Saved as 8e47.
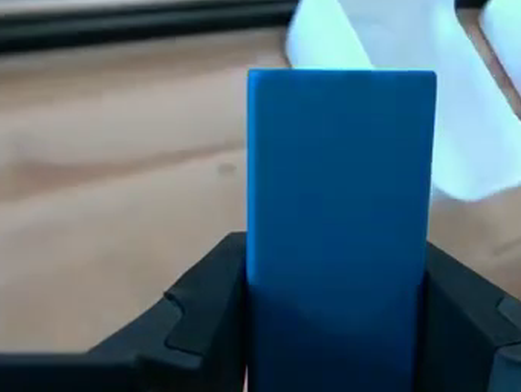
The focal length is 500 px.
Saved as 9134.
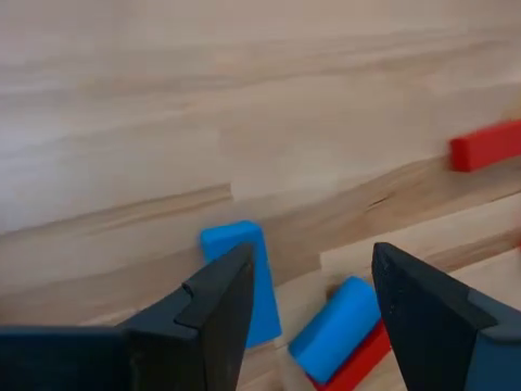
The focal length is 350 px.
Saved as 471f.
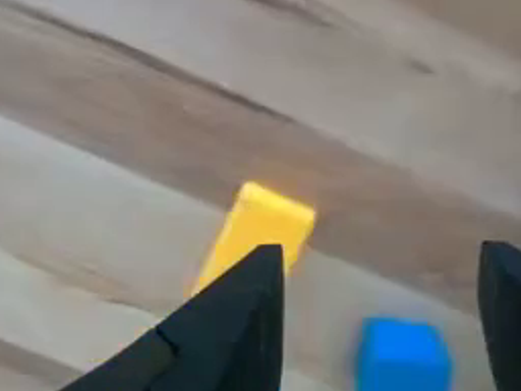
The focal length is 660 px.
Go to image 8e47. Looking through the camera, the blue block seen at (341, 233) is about 8.1 centimetres away.
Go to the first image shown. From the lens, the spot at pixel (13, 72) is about 30.3 centimetres away.
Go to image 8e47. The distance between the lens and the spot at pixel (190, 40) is 35.9 centimetres.
